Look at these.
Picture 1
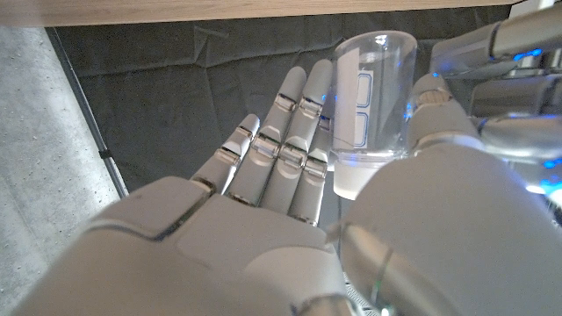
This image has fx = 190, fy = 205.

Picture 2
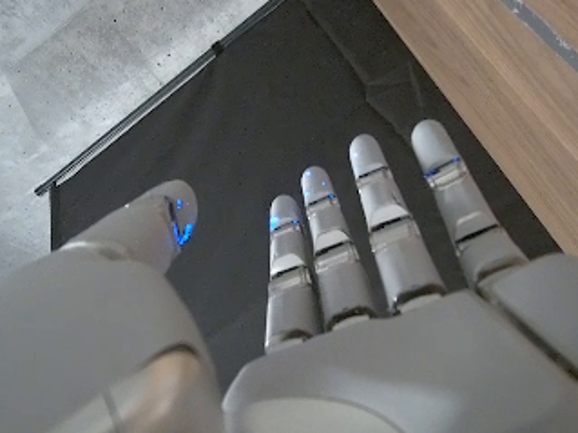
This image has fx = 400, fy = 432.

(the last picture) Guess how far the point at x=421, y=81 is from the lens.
27.5 inches

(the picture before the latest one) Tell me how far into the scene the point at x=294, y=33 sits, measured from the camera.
21.1 inches

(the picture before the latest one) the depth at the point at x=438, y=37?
21.9 inches

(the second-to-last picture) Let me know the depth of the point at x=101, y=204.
27.0 inches

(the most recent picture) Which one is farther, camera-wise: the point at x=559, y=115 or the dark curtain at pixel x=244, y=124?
the dark curtain at pixel x=244, y=124

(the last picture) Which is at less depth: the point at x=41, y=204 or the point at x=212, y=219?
the point at x=212, y=219

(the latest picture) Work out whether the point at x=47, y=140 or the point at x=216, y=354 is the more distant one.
the point at x=47, y=140

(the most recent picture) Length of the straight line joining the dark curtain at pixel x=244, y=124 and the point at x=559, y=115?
23.0 inches

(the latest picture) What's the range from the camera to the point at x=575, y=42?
12.4 inches

